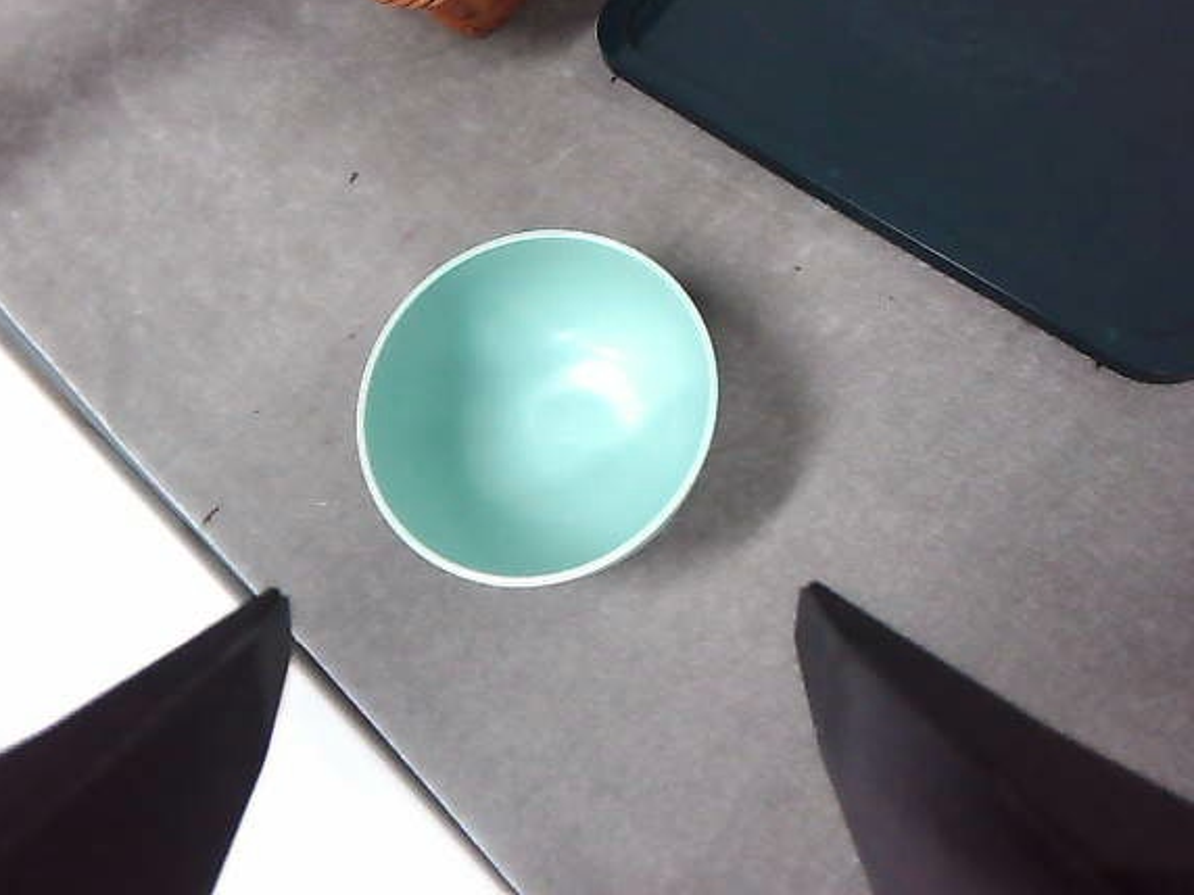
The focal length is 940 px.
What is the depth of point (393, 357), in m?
0.321
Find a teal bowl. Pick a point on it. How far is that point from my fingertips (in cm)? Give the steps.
Where the fingertips would meet: at (550, 617), depth: about 12.3 cm
Teal bowl: at (539, 409), depth: about 35.0 cm
Forward = object depth - fingertip depth = 35.0 - 12.3 = 22.7 cm
Right of the fingertips: about -0.2 cm
Down from the fingertips: about -2.3 cm
Distance = sqrt(forward^2 + right^2 + down^2) = sqrt(22.7^2 + (-0.2)^2 + (-2.3)^2) = 22.8 cm
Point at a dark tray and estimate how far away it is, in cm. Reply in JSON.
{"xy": [942, 84], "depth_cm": 35.7}
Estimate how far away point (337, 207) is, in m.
0.414
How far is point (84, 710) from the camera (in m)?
0.091
